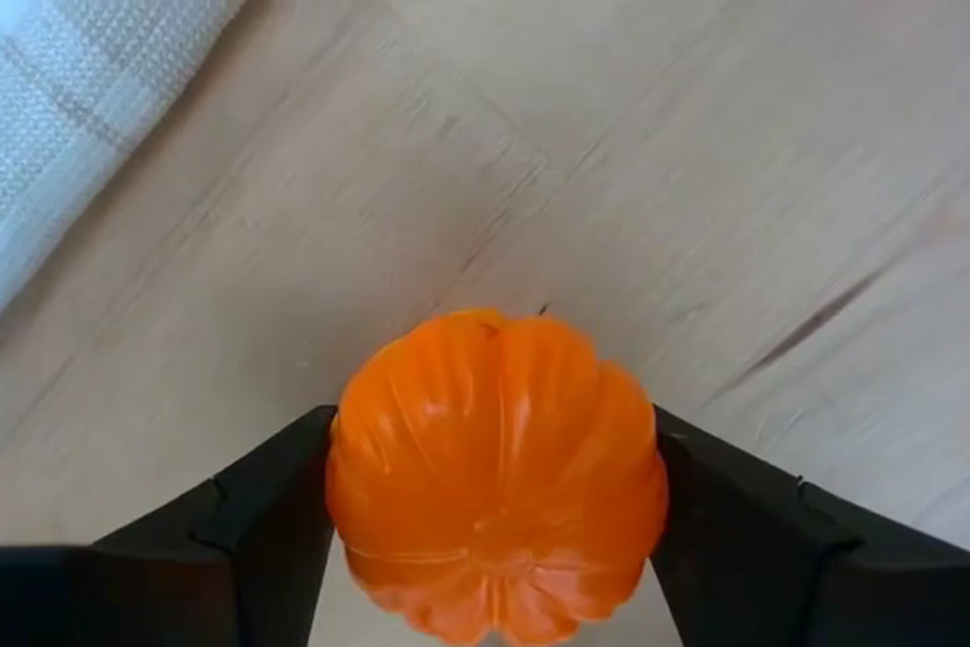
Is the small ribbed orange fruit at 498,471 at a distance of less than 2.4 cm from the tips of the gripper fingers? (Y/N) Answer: N.
